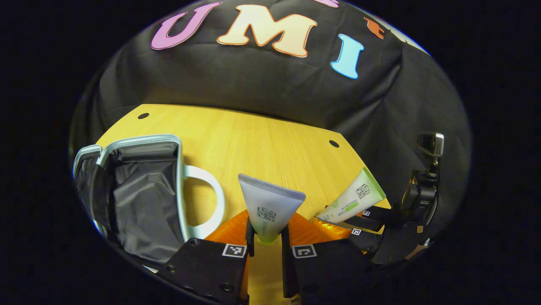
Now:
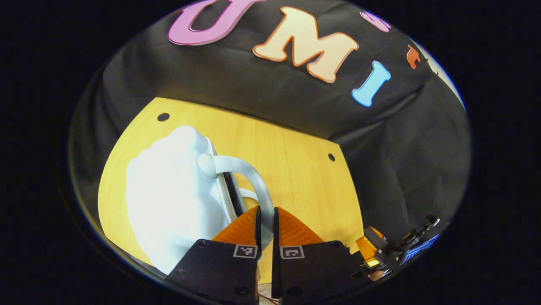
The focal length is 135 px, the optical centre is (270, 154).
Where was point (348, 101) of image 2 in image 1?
[331, 74]
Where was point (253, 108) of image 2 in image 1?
[230, 99]
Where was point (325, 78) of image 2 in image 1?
[296, 53]
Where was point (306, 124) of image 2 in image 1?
[293, 110]
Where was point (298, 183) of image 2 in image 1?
[289, 171]
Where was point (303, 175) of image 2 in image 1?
[296, 162]
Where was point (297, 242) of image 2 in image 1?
on the gripper
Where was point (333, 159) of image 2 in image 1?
[336, 145]
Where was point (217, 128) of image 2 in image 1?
[190, 119]
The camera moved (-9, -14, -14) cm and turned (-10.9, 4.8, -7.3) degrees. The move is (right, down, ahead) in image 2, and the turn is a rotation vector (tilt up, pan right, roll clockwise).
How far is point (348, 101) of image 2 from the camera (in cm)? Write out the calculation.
In image 1: (331, 74)
Lens distortion: too large to triangulate
Estimated depth: about 52.5 cm
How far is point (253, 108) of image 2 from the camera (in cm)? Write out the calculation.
In image 1: (230, 99)
Lens distortion: too large to triangulate
Estimated depth: about 56.9 cm
